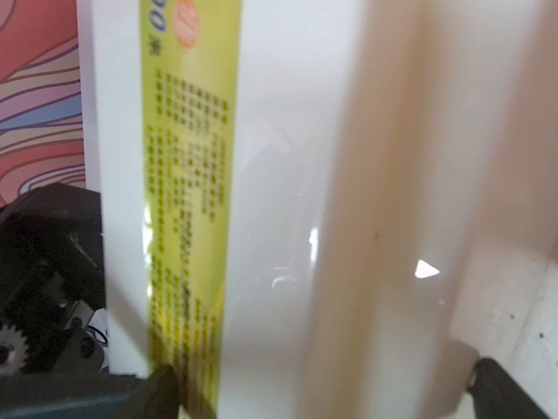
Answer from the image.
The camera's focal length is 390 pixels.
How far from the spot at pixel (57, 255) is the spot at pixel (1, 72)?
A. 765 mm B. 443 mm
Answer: B
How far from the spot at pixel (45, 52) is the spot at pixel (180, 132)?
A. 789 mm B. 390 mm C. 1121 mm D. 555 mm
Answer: D
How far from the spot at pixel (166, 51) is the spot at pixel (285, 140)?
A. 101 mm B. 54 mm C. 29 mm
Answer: C
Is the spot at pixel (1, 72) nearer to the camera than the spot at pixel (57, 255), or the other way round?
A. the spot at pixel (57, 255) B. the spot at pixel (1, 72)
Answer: A
